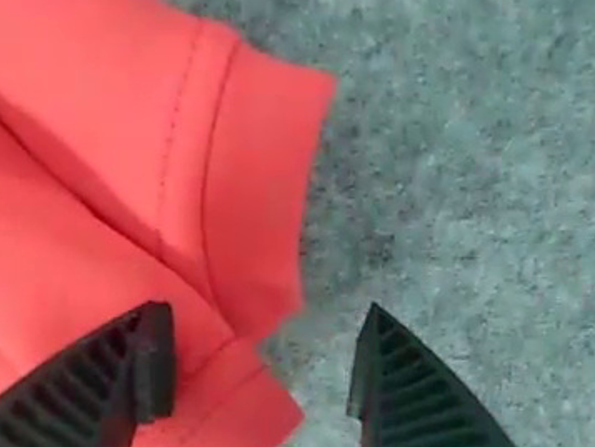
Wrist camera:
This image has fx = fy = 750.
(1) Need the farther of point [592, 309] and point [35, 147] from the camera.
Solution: Point [592, 309].
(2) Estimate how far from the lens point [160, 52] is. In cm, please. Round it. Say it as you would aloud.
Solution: Thirteen centimetres.
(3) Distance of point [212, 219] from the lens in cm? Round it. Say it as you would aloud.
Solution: Fifteen centimetres.
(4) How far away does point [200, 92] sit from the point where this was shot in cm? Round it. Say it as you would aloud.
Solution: Thirteen centimetres.
